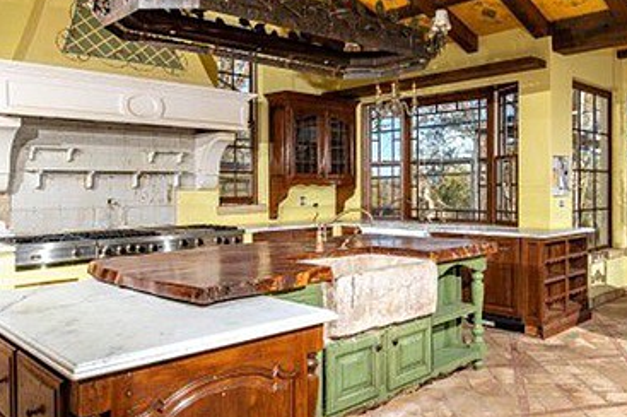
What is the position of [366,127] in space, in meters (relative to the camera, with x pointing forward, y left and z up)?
(7.65, -0.68, 1.05)

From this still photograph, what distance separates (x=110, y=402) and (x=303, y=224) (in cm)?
527

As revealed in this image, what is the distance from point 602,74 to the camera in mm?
6711

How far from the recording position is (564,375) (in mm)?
4356

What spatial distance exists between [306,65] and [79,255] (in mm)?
2530

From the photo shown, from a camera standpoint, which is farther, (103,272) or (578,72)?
(578,72)

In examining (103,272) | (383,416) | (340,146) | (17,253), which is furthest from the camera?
(340,146)

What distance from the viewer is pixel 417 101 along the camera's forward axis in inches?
278

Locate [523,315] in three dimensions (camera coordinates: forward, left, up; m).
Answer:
(5.54, -1.95, -0.99)

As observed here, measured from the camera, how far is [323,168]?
7101 millimetres

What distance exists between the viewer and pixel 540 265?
5.43 metres

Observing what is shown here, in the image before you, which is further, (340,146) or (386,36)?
(340,146)

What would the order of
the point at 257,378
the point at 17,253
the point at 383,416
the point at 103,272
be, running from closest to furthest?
the point at 257,378 < the point at 103,272 < the point at 383,416 < the point at 17,253

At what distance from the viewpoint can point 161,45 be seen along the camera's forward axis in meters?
3.22

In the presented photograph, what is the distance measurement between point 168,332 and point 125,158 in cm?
416

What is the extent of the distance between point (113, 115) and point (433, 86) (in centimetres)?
348

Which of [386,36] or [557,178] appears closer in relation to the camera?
[386,36]

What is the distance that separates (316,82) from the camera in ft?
24.6

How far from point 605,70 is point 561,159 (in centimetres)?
166

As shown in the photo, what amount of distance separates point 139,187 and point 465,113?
11.9ft

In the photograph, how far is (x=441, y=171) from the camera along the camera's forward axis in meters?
6.87

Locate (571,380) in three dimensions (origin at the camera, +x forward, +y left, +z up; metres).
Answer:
(4.24, -1.83, -1.21)

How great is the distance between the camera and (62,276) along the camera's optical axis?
480cm
